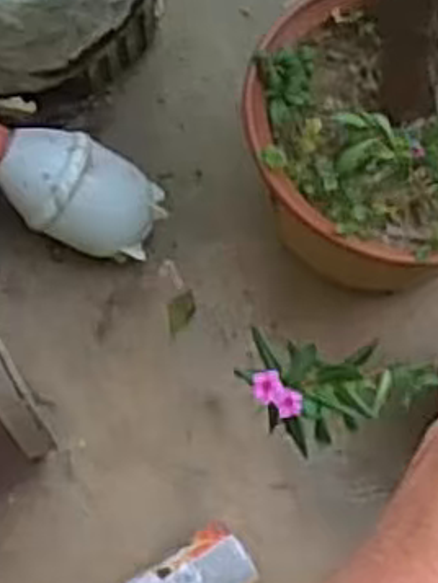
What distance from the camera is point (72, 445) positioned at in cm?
133.2

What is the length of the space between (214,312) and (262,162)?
29.4 cm

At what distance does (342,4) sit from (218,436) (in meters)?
0.54

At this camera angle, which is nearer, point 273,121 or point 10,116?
point 273,121

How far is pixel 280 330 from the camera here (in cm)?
138.8

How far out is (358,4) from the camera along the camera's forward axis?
50.10 inches

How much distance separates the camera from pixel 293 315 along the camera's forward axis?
4.585 ft

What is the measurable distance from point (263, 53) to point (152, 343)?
1.290 ft

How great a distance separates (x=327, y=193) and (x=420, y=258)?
13.0 cm

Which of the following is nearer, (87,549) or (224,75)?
(87,549)

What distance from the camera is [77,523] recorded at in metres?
1.30

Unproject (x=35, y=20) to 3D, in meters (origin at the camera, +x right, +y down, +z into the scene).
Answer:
(-0.196, -0.289, 1.146)

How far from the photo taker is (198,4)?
61.11 inches

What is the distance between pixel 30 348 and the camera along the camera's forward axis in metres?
1.37

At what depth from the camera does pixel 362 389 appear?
0.88 m

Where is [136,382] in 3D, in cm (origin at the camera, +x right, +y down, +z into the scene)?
(-10.5, 11.6, 136.2)

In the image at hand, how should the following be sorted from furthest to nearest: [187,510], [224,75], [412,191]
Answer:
[224,75] > [187,510] > [412,191]

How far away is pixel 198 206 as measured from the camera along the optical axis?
1.44 metres

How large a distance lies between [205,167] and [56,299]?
0.880 feet

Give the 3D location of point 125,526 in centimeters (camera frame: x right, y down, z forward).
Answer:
(-11.4, 28.5, 130.5)

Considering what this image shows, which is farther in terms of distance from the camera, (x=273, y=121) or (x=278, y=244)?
(x=278, y=244)

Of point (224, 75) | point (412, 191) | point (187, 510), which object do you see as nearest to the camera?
point (412, 191)

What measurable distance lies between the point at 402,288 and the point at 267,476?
29.6 cm
